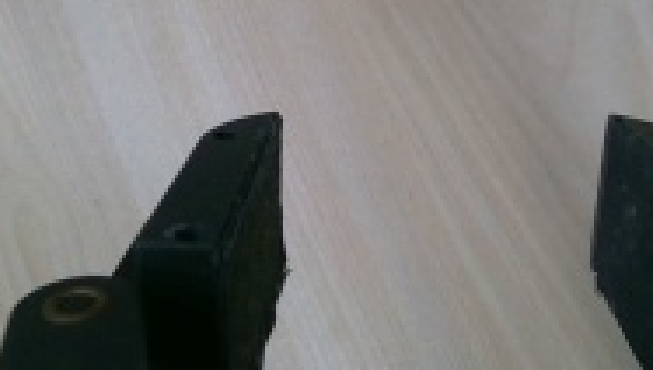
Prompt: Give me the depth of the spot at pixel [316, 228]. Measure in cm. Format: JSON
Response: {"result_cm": 22.0}

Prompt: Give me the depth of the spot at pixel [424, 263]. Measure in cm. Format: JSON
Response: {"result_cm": 21.2}

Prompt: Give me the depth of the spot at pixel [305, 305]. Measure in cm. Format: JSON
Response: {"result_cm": 21.8}

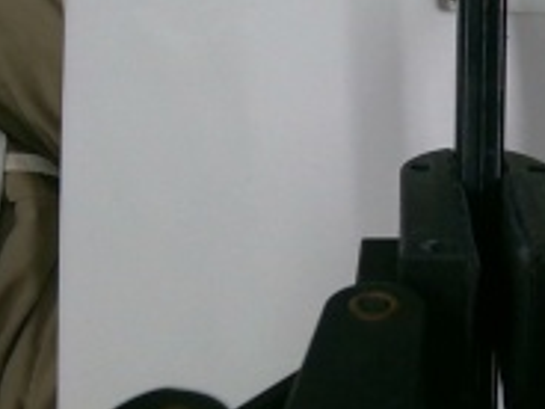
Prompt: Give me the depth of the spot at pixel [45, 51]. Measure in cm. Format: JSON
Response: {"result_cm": 47.5}

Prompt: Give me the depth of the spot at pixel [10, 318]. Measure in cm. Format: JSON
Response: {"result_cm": 47.5}

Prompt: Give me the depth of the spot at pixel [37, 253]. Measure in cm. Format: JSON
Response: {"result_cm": 46.9}

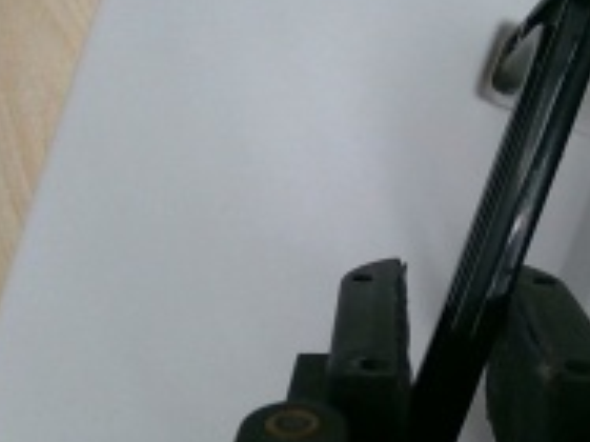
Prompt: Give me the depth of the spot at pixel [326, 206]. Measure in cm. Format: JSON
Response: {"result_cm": 16.4}

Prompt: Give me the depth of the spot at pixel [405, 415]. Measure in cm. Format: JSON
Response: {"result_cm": 7.6}

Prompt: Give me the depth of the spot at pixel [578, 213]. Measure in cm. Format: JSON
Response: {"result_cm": 15.2}

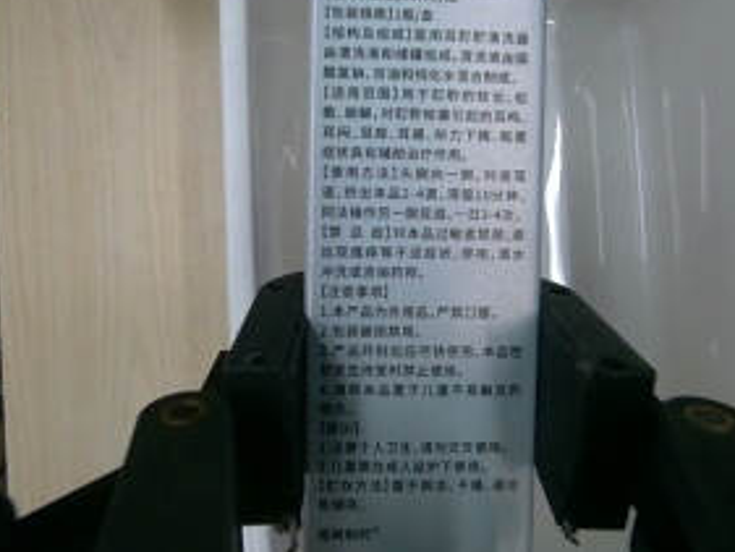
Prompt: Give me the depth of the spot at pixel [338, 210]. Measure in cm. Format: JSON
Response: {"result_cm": 8.4}

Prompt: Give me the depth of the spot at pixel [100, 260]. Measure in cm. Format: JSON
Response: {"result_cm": 28.0}

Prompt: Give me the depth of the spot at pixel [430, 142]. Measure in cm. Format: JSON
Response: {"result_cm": 8.5}

